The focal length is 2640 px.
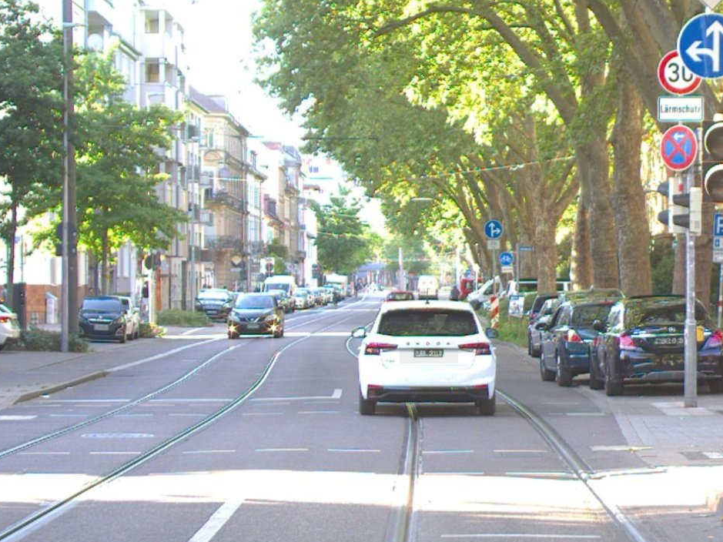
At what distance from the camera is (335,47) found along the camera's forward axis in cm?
7700

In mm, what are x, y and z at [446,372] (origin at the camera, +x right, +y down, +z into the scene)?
(1025, 1217, 31795)

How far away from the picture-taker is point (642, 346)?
3810 centimetres

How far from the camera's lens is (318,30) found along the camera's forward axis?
249 feet

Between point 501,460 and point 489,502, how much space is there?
15.4 feet

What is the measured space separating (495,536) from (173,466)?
7360 millimetres

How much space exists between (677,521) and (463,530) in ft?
5.20

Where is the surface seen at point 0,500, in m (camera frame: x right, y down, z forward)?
(-2.71, 1.72, 19.92)

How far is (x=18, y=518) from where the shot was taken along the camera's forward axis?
60.2 ft

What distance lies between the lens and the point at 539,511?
61.0 ft

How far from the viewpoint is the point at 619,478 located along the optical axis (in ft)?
71.6

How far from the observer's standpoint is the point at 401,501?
63.7 ft

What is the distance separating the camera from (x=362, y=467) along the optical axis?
23200 millimetres

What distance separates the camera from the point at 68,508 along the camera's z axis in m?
19.1

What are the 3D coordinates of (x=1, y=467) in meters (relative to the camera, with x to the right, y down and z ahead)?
(-3.24, 1.76, 23.87)
